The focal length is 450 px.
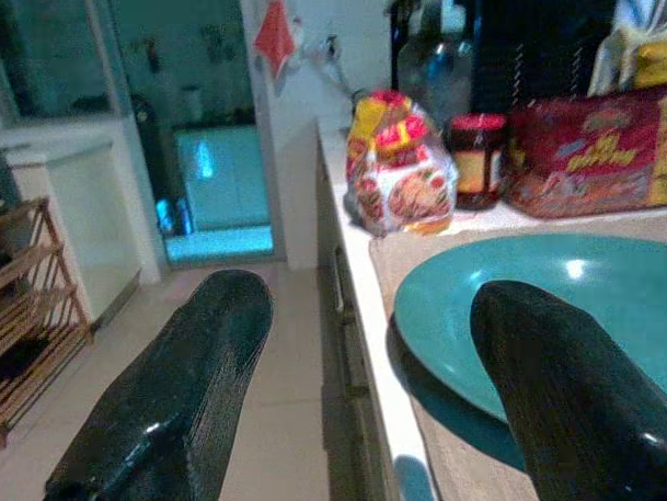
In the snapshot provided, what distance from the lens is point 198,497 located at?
65 mm

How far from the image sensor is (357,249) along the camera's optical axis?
44.9 centimetres

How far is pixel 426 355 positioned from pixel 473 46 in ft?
1.492

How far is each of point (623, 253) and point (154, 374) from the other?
1.132ft

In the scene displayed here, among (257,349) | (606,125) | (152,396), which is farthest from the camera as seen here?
(606,125)

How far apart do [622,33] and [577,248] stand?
384 millimetres

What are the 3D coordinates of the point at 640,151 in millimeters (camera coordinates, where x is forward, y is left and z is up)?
(454, -315, 101)

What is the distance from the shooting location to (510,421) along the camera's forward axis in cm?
8.9

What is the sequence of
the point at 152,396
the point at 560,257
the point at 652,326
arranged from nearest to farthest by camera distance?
the point at 152,396 < the point at 652,326 < the point at 560,257

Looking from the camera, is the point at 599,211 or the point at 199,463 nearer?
the point at 199,463

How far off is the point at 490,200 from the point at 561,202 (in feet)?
0.256

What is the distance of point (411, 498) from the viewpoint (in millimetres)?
187

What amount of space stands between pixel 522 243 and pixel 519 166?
179 mm

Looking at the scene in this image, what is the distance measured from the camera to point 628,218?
0.459m

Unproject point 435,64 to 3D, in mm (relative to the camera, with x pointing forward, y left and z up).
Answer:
(524, -120, 219)

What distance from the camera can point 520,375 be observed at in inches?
3.20

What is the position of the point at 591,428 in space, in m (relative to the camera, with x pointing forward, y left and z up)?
(0.062, -0.036, -0.025)

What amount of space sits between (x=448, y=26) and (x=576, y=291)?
0.350 metres

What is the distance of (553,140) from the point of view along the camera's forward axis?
1.492ft

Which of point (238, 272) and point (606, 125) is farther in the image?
point (606, 125)

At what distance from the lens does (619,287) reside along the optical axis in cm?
30.5

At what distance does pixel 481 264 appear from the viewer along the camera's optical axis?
1.087 ft

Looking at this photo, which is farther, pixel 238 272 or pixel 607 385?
pixel 238 272
